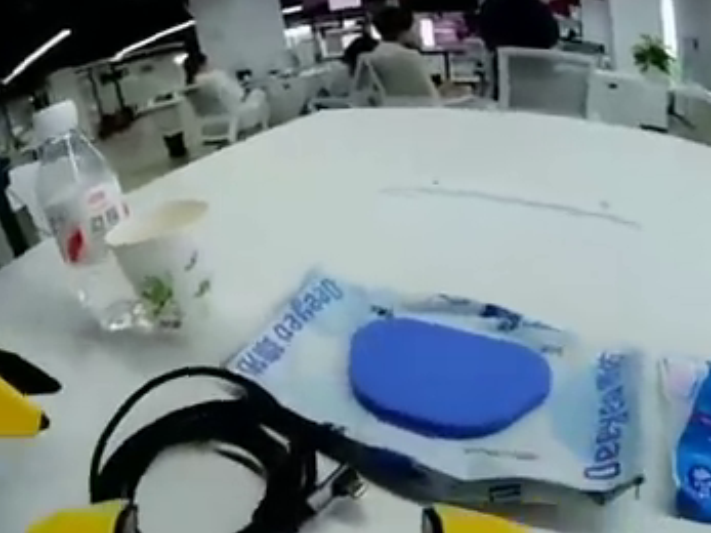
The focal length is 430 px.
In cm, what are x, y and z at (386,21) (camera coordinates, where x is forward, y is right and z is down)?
(231.1, 24.6, -147.5)

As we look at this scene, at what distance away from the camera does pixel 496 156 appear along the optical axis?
59.2 centimetres

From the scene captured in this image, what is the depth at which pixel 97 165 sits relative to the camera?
0.254m

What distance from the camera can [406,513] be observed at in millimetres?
154

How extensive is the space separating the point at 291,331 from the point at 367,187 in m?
0.301

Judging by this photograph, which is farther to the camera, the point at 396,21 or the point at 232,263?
the point at 396,21

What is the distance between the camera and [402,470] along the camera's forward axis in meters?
0.163

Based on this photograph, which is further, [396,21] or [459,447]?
[396,21]

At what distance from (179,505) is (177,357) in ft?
0.382

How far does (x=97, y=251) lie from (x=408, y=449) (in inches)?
9.33

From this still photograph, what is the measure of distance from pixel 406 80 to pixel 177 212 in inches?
95.51

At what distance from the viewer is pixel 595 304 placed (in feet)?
0.874

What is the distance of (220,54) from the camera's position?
5013mm

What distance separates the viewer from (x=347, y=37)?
11.051 ft

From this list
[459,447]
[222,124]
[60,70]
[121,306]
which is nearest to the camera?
[459,447]

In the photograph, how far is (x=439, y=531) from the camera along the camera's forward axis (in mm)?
82

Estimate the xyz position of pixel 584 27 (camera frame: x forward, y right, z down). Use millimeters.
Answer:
(4416, 3106, -3128)

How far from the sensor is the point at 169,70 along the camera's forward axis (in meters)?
5.002

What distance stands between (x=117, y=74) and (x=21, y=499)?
19.686 feet

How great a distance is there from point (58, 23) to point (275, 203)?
584.0 centimetres

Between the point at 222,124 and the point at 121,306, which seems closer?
the point at 121,306

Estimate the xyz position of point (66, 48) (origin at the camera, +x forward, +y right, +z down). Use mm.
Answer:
(4139, -3489, -3000)

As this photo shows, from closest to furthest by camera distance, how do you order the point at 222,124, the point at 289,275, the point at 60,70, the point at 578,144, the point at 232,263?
the point at 289,275
the point at 232,263
the point at 578,144
the point at 222,124
the point at 60,70
